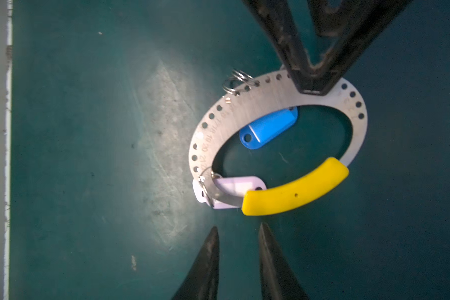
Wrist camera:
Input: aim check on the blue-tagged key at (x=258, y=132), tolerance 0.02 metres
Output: No
